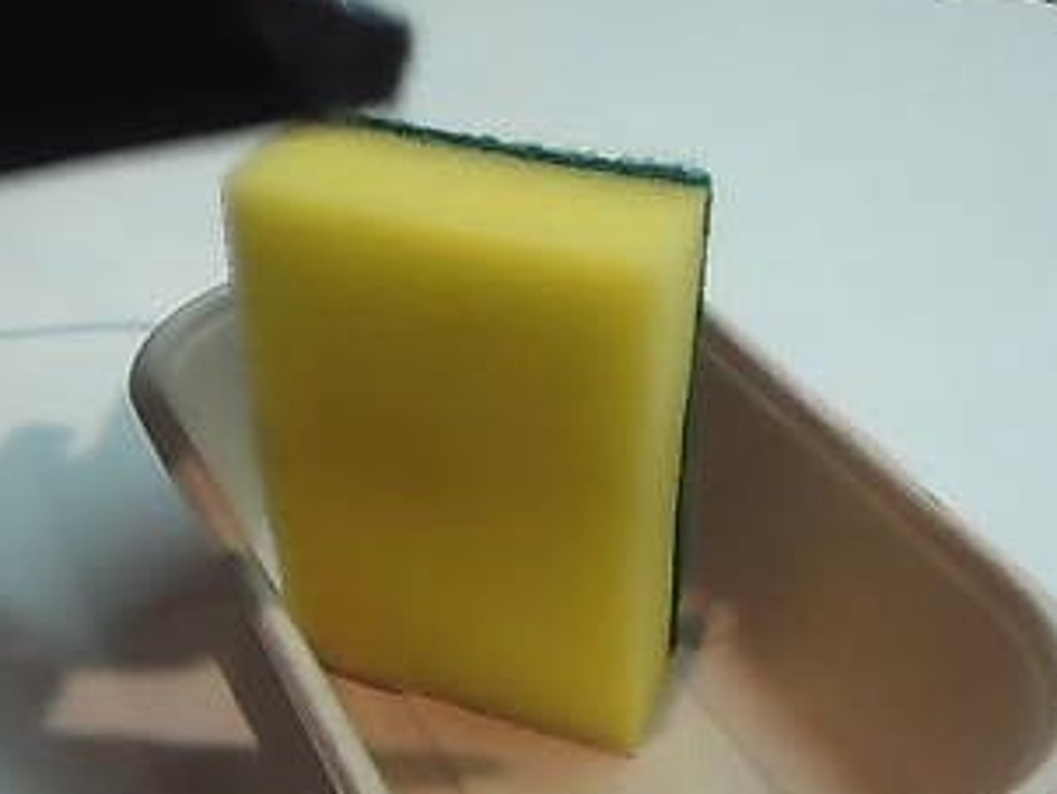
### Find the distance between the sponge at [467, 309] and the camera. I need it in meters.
about 0.236 meters

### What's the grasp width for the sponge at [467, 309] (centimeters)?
about 7.3 centimeters

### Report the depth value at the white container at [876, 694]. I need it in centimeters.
about 27.3 centimeters

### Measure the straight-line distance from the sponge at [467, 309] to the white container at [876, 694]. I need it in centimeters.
about 10.1 centimeters

